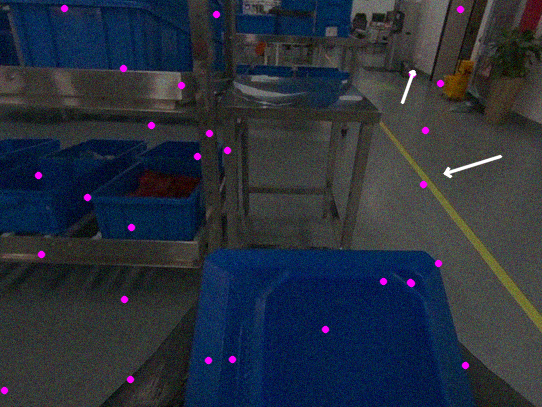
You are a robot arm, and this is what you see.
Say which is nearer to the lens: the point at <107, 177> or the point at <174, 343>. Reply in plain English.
The point at <174, 343> sits closer.
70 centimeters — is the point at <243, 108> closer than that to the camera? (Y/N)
N
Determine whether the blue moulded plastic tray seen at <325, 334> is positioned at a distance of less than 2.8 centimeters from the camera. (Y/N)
N
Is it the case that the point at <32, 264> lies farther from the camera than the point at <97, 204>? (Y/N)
Y
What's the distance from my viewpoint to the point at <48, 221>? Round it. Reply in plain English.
Roughly 120 centimeters.
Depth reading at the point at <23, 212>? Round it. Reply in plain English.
It's 119 centimeters away.
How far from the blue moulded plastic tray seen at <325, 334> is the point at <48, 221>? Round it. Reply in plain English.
approx 140 centimeters
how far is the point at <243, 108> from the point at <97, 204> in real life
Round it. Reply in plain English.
Close to 58 centimeters.
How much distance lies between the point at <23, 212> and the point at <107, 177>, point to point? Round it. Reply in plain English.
~41 centimeters
